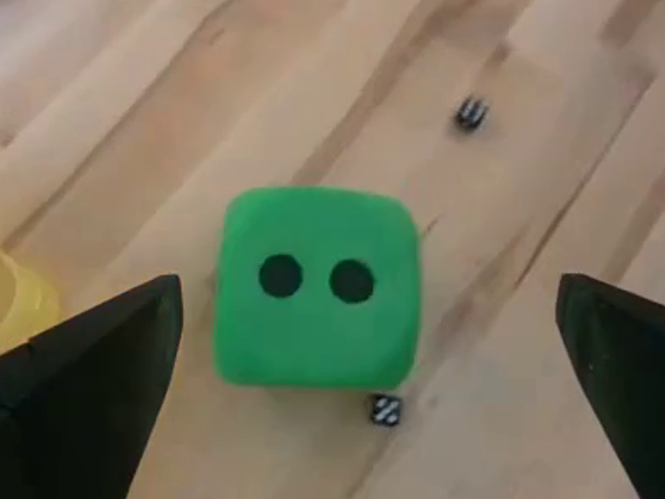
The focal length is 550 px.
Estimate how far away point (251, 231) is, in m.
0.213
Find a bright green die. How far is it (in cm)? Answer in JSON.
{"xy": [316, 323], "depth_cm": 20.4}
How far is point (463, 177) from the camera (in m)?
0.308
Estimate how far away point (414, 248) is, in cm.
21.9
